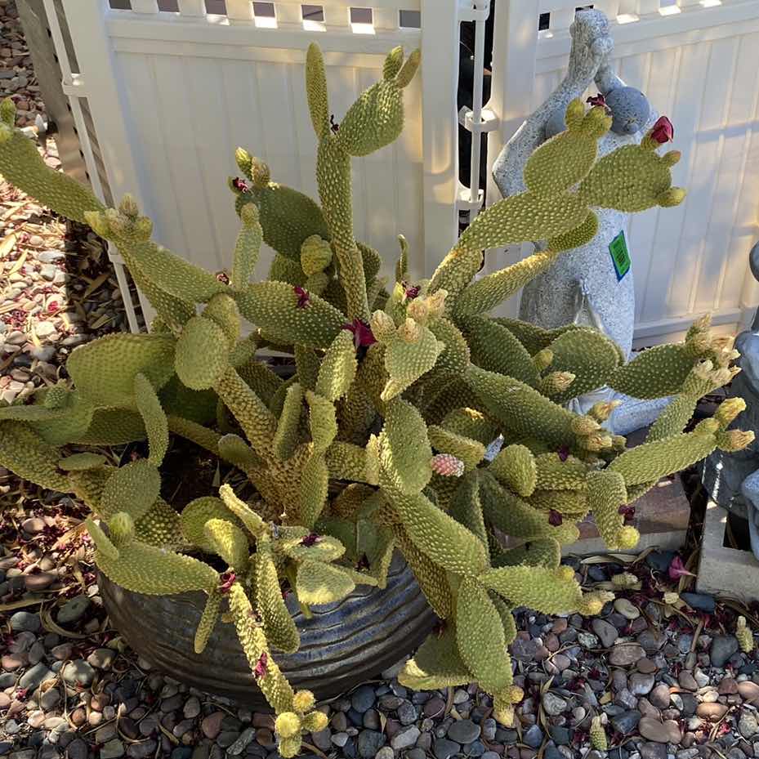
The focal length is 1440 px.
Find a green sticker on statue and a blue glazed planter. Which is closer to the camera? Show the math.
Green sticker on statue: at (619, 255), depth ≈ 230.3 cm
Blue glazed planter: at (319, 654), depth ≈ 196.8 cm
Depths: 196.8 < 230.3
Closer: blue glazed planter
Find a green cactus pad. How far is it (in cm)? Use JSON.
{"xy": [120, 366], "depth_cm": 181.4}
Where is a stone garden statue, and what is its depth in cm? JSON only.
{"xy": [607, 252], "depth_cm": 228.6}
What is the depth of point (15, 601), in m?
2.41
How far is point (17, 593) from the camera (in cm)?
242.7
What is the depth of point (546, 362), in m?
1.87
